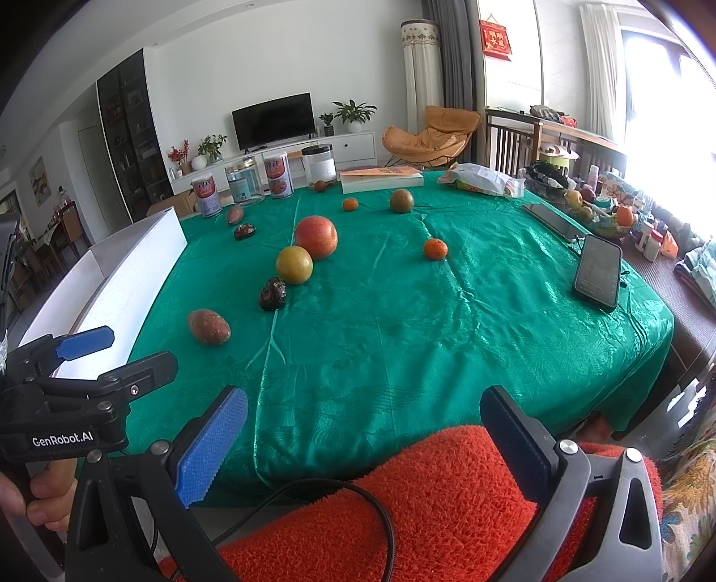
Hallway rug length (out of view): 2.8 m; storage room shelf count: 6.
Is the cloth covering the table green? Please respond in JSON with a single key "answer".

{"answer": "yes"}

Please compute the straight-line distance between the spot at pixel [337, 373] and the spot at pixel [377, 462]. Measure in millimetres.

94 millimeters

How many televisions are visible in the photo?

One television

What is the distance between the spot at pixel [571, 256] and the orange towel at [425, 492], measured point to point (millimetres)?

451 millimeters

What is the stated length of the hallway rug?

The stated length of the hallway rug is 2.8 m.

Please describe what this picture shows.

The picture shows a living room seen from above a table with a shiny green cover, on which fruit, cans and other items are spread out, with black gripper parts in the foreground.

Find the depth of the orange towel at [425, 492]. Measure in millimetres.

129 millimeters

